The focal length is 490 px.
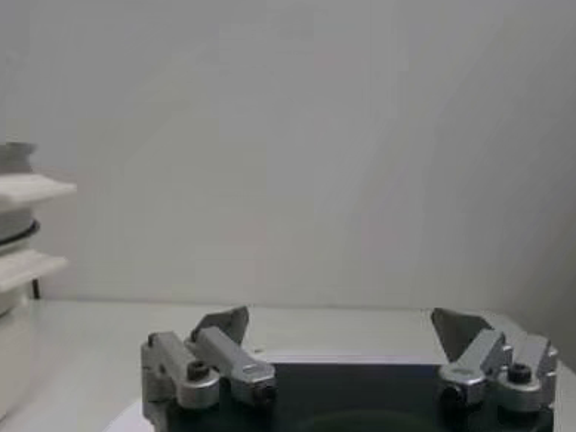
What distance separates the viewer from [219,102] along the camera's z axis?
26.09 inches

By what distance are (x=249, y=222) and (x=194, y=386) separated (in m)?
0.550

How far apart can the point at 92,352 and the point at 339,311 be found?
0.322 m

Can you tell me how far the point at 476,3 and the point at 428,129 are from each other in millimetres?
181

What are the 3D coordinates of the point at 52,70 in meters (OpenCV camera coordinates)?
(-0.314, -0.195, 0.662)

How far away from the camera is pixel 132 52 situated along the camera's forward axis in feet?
2.148

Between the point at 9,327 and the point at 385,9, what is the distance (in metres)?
0.563

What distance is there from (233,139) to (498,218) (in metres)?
0.396

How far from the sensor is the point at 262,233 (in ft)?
2.273

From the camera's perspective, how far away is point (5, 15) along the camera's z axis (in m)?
0.653

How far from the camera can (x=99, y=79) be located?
0.661m

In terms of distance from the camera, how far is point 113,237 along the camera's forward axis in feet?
2.283

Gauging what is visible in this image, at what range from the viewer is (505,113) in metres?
0.661

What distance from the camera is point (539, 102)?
0.657m

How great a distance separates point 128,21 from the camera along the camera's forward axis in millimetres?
649

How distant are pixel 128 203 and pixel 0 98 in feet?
0.713

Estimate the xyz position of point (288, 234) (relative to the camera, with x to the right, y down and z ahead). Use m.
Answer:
(0.001, 0.026, 0.693)

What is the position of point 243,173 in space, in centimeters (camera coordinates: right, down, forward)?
(-6.1, -5.9, 67.8)
